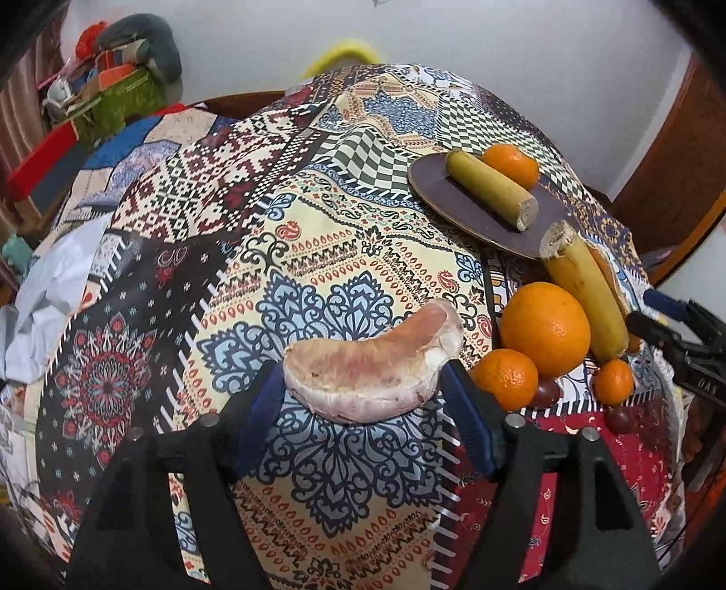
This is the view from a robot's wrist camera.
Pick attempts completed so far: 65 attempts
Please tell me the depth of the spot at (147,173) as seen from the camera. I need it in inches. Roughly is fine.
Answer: approx. 8 inches
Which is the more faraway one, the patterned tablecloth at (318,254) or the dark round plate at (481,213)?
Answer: the dark round plate
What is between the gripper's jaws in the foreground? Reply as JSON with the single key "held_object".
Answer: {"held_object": "peeled citrus segment"}
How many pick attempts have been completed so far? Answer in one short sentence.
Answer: 65 attempts have been completed so far.
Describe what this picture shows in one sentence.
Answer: A gripper reaches over a surface covered with a colourful patterned cloth, where fruit is laid out both on and around a dark plate.
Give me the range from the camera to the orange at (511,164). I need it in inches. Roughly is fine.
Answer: approx. 9 inches
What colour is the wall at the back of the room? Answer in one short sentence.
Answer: The wall is white.
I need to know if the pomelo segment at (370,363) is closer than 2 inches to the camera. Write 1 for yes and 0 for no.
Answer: 0
